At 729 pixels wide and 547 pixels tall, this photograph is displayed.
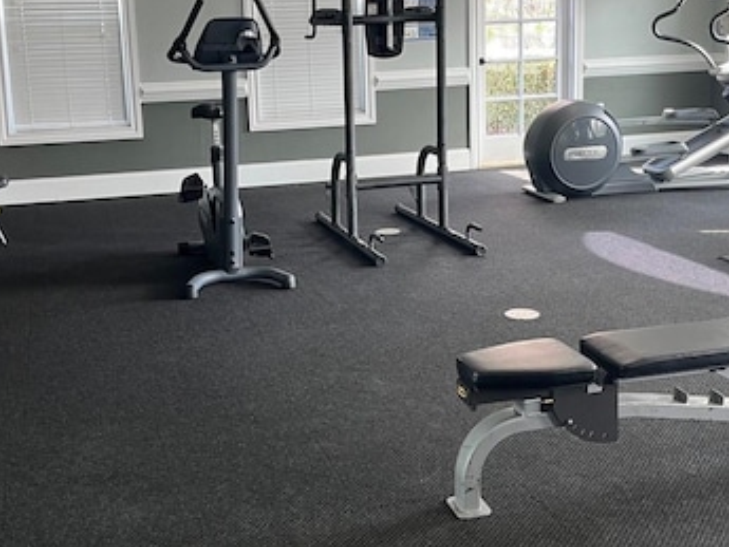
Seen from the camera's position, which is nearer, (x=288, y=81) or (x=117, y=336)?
(x=117, y=336)

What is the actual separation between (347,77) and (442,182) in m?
0.83

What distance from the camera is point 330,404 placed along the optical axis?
3.40 metres

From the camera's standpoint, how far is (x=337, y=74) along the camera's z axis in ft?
24.7

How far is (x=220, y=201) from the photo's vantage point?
4.98 metres

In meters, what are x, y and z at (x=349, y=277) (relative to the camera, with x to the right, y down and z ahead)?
(-0.07, 0.02, 4.95)

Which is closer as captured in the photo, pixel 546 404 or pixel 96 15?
pixel 546 404

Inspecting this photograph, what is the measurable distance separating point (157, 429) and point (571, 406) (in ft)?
4.50

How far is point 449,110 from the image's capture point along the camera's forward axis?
786 centimetres

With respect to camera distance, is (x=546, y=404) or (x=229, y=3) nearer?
(x=546, y=404)

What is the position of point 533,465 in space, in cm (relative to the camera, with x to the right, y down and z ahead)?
(48, 54, 291)

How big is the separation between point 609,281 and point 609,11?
13.2ft

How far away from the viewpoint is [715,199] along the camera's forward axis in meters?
6.54

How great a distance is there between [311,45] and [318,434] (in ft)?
15.9

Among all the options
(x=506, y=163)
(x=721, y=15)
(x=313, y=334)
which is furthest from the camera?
(x=506, y=163)

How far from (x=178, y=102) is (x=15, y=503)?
4875 mm

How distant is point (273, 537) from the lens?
2.56 m

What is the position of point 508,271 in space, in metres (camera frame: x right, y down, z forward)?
(0.71, -0.01, 4.99)

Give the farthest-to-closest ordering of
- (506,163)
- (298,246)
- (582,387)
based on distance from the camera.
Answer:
(506,163), (298,246), (582,387)

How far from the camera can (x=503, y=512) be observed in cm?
265

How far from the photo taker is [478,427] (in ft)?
8.55

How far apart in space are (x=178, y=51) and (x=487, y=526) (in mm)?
3002

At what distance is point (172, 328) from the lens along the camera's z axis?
426 cm
